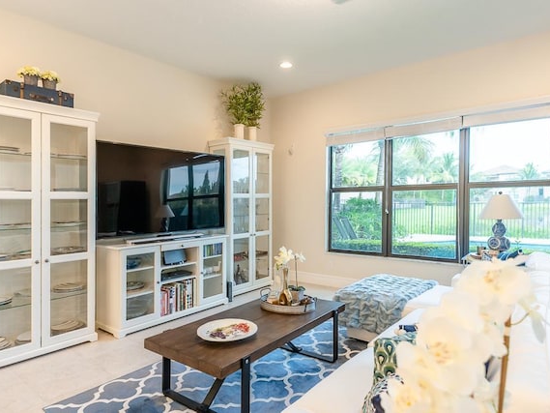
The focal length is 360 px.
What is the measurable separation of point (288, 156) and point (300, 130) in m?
0.43

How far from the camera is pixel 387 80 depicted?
14.8 feet

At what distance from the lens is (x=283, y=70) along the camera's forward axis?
446 cm

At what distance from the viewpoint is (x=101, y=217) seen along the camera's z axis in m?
3.30

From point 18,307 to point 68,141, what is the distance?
1.38m

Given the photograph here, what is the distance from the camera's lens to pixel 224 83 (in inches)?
192

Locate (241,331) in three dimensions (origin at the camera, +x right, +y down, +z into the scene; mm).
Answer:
(-199, 737, 2144)

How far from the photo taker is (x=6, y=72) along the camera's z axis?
307 cm

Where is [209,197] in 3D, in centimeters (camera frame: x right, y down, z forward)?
(-77, -10, 428)

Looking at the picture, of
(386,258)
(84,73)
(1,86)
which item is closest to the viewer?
(1,86)

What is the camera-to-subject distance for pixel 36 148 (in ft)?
9.40

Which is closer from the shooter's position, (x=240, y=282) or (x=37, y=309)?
(x=37, y=309)

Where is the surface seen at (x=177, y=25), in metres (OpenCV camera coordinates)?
(-0.89, -1.66, 3.34)

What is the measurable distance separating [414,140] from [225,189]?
2.42 metres

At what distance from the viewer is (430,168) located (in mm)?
4344

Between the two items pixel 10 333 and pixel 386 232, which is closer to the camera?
pixel 10 333

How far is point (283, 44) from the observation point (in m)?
3.73

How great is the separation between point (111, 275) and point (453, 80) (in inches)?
163

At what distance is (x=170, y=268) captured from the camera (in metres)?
3.78

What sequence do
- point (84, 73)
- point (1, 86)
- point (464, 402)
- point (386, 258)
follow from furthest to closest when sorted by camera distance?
point (386, 258), point (84, 73), point (1, 86), point (464, 402)

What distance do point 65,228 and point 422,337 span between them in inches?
131

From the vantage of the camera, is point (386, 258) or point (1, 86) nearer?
point (1, 86)

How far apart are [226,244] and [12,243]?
2136 mm
